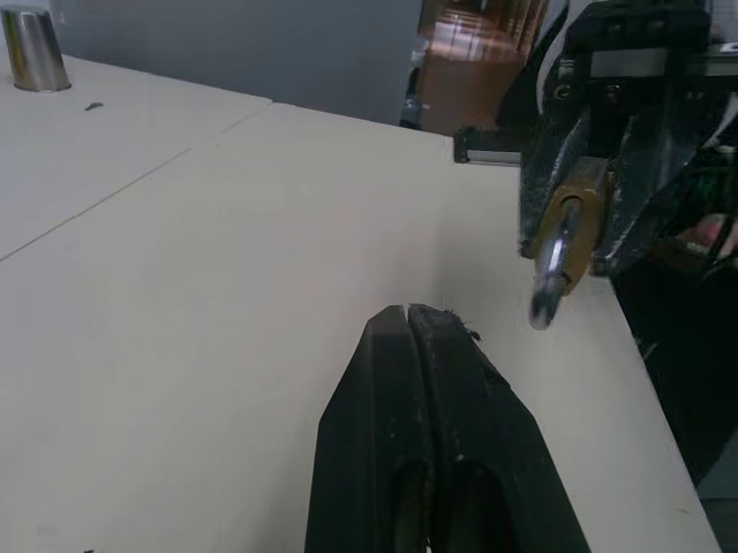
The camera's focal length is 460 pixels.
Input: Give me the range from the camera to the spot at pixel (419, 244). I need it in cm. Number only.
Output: 33.4
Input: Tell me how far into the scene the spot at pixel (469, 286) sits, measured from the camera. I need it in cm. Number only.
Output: 30.0
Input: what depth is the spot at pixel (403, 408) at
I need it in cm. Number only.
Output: 6.3
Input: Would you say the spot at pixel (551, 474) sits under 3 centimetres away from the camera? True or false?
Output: False
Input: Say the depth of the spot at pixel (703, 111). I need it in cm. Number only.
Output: 12.5
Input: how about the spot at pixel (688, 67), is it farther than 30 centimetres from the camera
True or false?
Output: False
